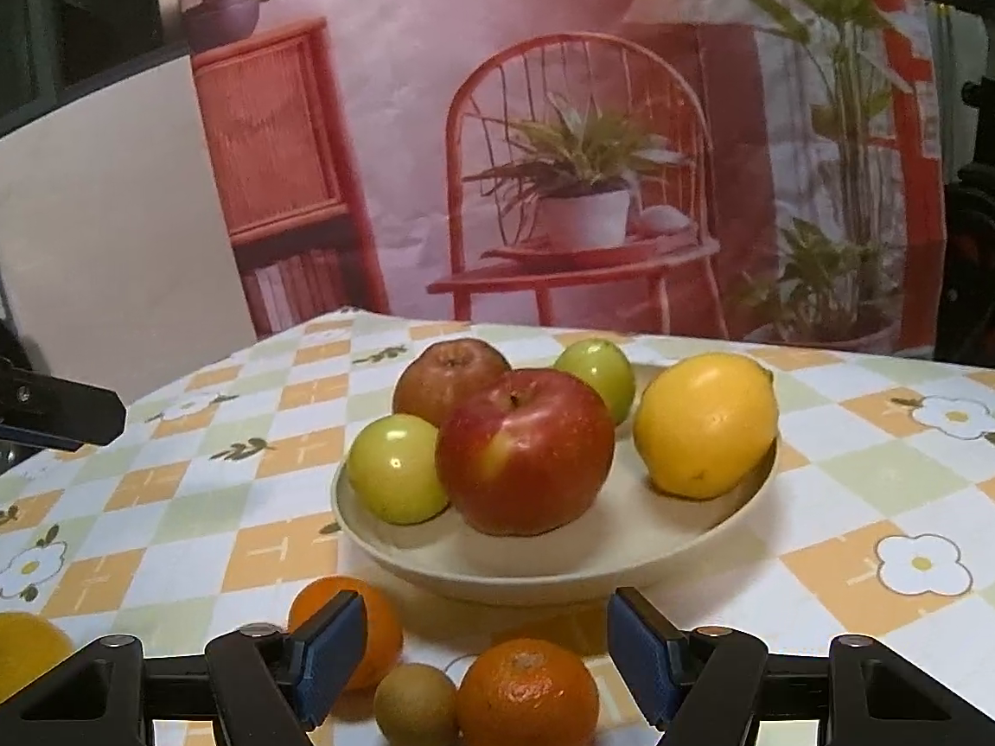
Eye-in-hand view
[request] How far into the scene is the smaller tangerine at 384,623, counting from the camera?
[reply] 19.3 cm, roughly.
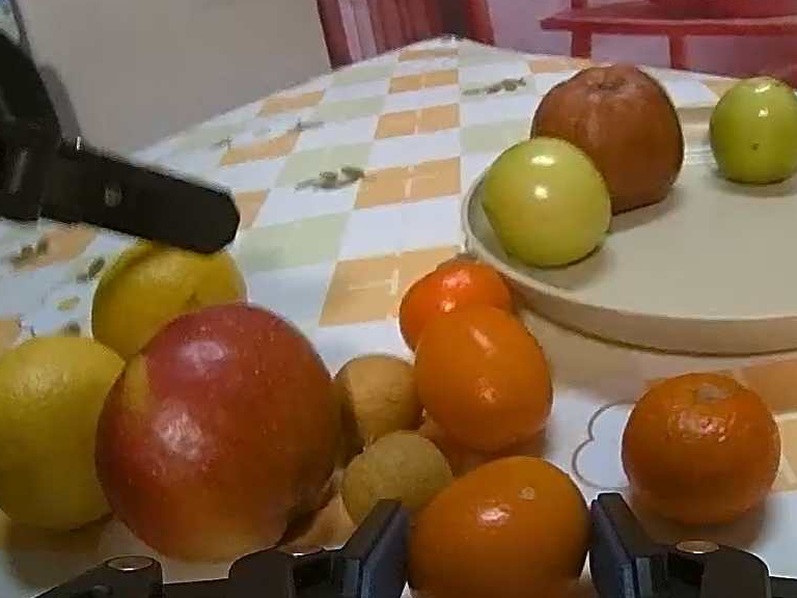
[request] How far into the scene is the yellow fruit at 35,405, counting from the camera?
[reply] 17.6 cm, roughly.
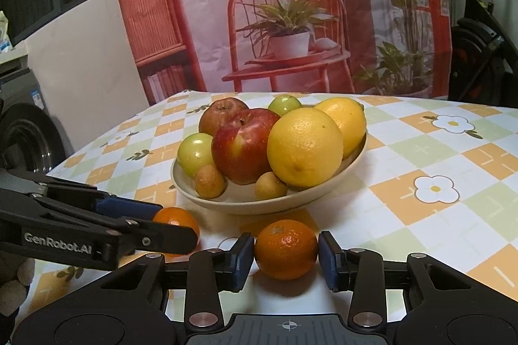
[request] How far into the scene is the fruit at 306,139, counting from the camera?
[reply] 17.9 cm, roughly.
